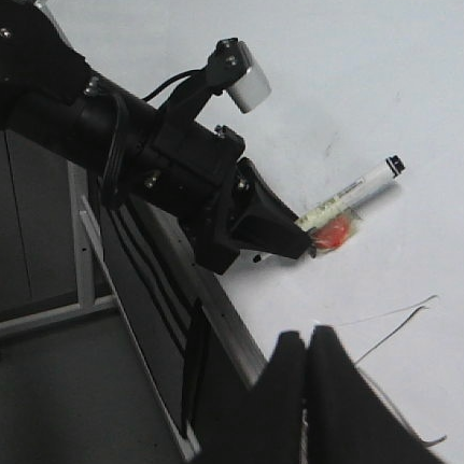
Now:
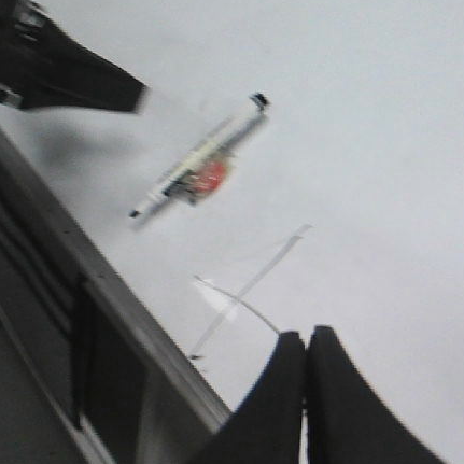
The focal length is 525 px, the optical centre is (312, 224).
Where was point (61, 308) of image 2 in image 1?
[180, 326]
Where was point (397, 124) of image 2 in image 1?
out of view
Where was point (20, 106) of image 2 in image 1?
moved
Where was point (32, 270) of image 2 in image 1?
[158, 287]
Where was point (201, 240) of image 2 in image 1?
[321, 295]
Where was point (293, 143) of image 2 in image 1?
[423, 206]
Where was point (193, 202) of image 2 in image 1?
[314, 257]
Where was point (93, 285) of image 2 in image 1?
[214, 325]
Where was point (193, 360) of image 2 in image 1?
hidden
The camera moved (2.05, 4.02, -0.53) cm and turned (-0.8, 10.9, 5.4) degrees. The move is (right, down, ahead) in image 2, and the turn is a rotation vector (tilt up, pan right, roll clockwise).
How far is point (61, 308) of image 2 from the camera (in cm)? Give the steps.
Same point in image 1: (180, 326)
Lens distortion: small
Without the rotation = (180, 326) rotated by (0.8, -10.9, -5.4) degrees = (79, 343)
Disparity in y = 343 - 308 = 35 px
Pixels from centre = 343 - 224 = 119 px
Depth = (focal length × move down - pixels from centre × move ahead) / disparity = (525 × 4.02 - 119 × (-0.53)) / 35 = (2110.5 - (-63.07)) / 35 = 2173.57 / 35 = 62.1 cm
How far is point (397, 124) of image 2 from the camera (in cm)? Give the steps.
Same point in image 1: out of view, so can't triangulate
Estimated depth ≈ 38.5 cm
